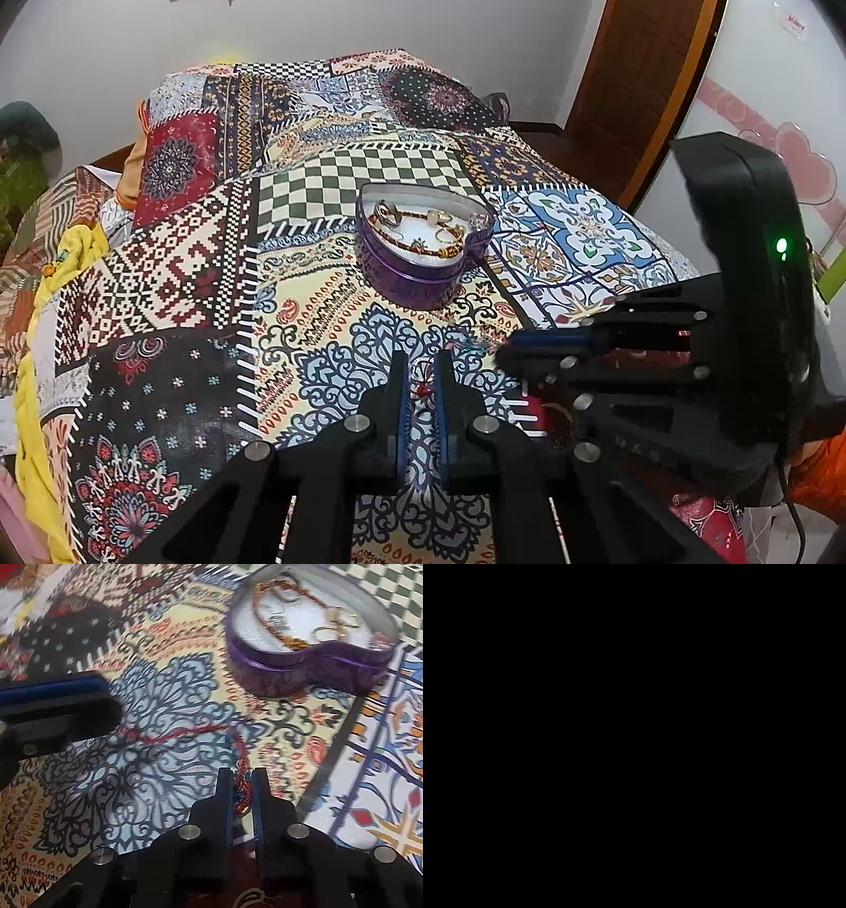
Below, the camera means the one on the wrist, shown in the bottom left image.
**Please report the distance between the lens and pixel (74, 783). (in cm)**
13.5 centimetres

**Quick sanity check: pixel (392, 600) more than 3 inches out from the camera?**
yes

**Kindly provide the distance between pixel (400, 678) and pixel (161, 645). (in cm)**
16.0 centimetres

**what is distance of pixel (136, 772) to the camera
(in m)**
0.133 metres

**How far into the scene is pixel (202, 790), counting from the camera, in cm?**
12.7 centimetres

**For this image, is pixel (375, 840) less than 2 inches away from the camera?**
no

